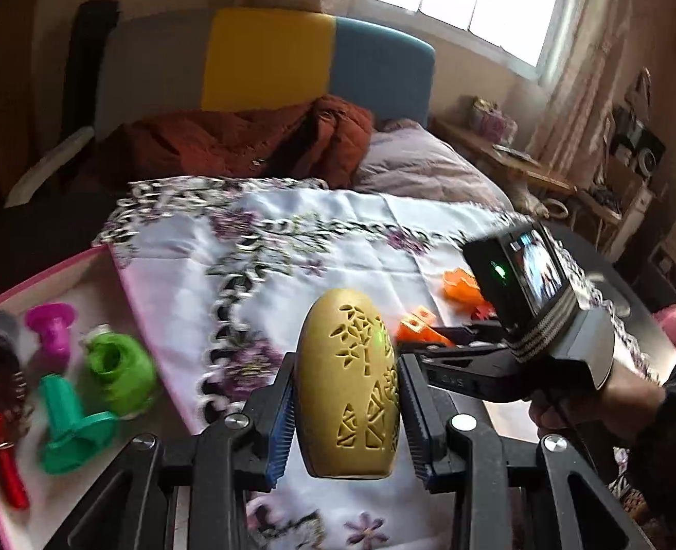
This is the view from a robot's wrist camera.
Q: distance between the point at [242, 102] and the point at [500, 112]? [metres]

approximately 1.171 m

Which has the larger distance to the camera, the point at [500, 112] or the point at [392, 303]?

the point at [500, 112]

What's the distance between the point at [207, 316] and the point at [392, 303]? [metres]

approximately 0.186 m

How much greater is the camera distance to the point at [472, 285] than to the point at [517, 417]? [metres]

approximately 0.110 m

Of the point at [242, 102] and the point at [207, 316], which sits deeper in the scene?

the point at [242, 102]

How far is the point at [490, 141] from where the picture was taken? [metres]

approximately 1.162 m

